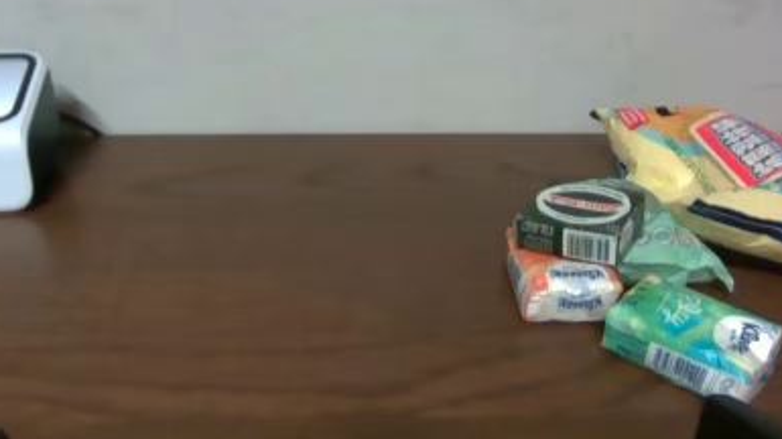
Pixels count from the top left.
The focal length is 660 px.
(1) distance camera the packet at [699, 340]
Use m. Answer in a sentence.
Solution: The estimated depth of the packet at [699, 340] from the camera is 0.327 m.
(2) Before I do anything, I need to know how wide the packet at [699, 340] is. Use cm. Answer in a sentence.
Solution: In reality, the packet at [699, 340] is 5.0 cm wide.
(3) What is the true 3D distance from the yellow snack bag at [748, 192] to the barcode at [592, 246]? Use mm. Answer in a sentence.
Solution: The real-world distance between the yellow snack bag at [748, 192] and the barcode at [592, 246] is approximately 105 mm.
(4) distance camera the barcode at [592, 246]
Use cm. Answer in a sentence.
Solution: In this image, the depth of the barcode at [592, 246] is roughly 38.5 cm.
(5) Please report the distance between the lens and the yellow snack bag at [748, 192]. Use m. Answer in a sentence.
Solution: The z-distance from the camera to the yellow snack bag at [748, 192] is 0.394 m.
